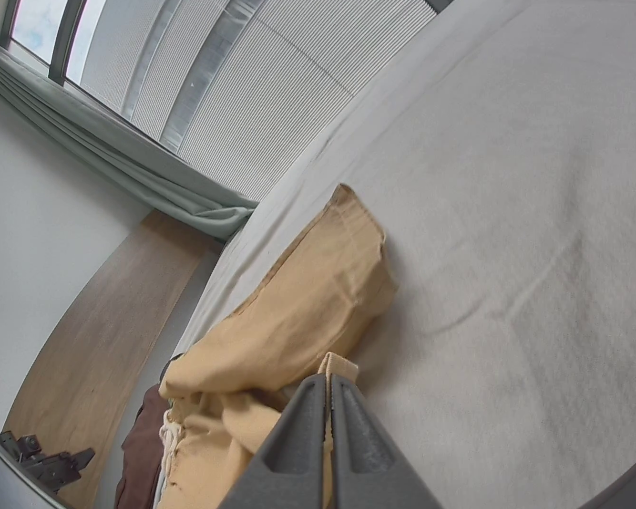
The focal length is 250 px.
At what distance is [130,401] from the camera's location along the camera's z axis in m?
0.70

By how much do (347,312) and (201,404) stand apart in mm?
215

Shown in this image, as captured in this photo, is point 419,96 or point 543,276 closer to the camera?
point 543,276

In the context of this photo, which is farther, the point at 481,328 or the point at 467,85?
the point at 467,85

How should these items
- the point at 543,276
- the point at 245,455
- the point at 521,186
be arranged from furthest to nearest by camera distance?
the point at 245,455 → the point at 521,186 → the point at 543,276

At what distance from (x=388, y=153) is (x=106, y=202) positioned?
1.46 m

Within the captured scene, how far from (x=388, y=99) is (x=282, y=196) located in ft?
1.36

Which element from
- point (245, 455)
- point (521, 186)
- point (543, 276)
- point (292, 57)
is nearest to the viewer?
point (543, 276)

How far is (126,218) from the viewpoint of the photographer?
1113mm

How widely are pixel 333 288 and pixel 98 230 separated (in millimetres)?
1398

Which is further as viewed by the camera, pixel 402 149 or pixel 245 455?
pixel 402 149

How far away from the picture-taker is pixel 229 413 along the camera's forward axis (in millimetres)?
159

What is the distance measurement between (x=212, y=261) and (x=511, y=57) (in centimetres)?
140.5

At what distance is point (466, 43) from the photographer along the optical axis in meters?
0.27

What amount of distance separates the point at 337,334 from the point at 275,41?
1127 millimetres

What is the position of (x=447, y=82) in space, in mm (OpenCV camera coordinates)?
(164, -219, 251)

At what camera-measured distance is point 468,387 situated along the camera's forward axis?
84 millimetres

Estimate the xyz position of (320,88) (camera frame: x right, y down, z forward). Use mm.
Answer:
(7, -699, 915)

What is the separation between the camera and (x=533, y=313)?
76 mm

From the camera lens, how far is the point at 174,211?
3.803 feet

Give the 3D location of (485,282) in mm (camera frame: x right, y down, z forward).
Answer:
(79, 14, 102)

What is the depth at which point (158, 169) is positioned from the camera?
1.07 metres

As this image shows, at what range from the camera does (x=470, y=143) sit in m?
0.16
